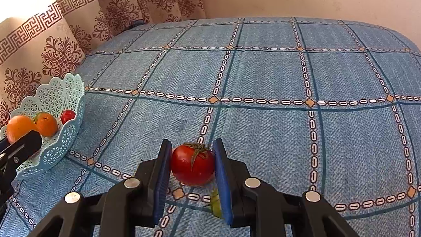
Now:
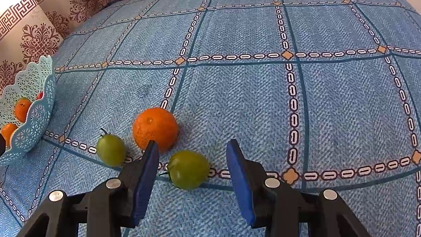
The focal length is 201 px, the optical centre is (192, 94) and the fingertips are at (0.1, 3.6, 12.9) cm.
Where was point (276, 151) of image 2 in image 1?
[299, 188]
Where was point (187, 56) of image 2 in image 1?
[221, 96]
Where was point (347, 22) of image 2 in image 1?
[361, 71]
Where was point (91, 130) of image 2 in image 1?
[125, 157]
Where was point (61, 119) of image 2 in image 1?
[88, 141]
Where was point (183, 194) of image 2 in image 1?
[220, 222]
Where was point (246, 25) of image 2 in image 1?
[273, 70]
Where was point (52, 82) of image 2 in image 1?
[84, 103]
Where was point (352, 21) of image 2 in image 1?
[366, 70]
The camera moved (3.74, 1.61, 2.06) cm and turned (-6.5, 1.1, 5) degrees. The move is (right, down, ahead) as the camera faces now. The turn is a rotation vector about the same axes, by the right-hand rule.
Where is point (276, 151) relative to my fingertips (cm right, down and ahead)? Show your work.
In image 1: (299, 188)
Lens distortion: too large to triangulate
Depth ≈ 14.0 cm
Right of the camera ≈ 6.5 cm
Down from the camera ≈ 4.4 cm
From the fingertips = (right, down, depth) - fingertips = (6.5, 4.4, 14.0) - (0.1, 3.6, 12.9) = (6.4, 0.8, 1.1) cm
Between the fingers? no
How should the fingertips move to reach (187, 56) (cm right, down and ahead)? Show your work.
In image 1: (221, 96)
Lens distortion: small
Corrected for the turn = (221, 96) rotated by (6.5, -1.1, -5) degrees = (216, 71)
Shift in x = 216 - 187 = 29 px
Pixels from centre = 216 - 192 = 24 px
Depth = (focal length · move right - pixels from centre · move ahead) / shift = (201 · 3.74 - 24 · 2.06) / 29 = (751.74 - 49.44) / 29 = 702.3 / 29 = 24.2 cm
Right of the camera ≈ -0.5 cm
Down from the camera ≈ -4.7 cm
From the fingertips = (right, down, depth) - fingertips = (-0.5, -4.7, 24.2) - (0.1, 3.6, 12.9) = (-0.6, -8.3, 11.3) cm
Between the fingers? no
